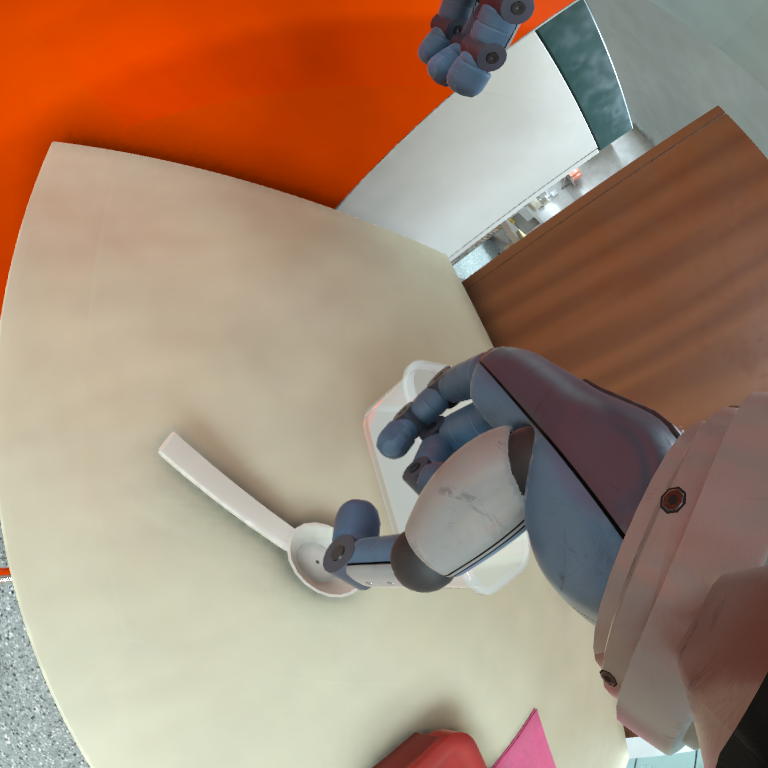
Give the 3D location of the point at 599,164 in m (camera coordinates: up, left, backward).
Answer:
(2.883, -2.831, -3.849)

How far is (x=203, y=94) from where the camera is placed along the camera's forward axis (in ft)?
0.74

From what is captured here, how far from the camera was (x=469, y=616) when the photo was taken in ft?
0.85

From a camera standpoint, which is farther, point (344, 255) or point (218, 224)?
point (344, 255)

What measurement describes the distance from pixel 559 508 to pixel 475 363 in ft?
0.24

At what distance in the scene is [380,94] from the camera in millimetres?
289

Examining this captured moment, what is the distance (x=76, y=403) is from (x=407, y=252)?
16.41 inches

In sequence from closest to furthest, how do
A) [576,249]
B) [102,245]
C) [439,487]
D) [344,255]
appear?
[439,487] → [102,245] → [344,255] → [576,249]

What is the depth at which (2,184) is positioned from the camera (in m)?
0.18

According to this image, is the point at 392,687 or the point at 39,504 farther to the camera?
the point at 392,687

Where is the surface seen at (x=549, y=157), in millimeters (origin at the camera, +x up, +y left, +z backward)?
(429, -313, -583)

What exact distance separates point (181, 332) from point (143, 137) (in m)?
0.20

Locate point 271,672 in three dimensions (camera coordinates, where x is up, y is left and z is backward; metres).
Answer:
(-0.148, 0.058, -0.150)

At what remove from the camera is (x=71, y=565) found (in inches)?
4.44

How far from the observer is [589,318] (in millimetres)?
440

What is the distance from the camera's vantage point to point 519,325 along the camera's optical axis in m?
0.51

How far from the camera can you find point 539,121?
1.606ft

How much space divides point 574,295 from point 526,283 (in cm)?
7.3

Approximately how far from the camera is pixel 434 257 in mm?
530

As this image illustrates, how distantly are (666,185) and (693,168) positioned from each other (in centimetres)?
5.0

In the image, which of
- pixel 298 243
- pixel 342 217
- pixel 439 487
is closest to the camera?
pixel 439 487

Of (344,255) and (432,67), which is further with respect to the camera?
(344,255)

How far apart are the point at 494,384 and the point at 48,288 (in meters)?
0.23
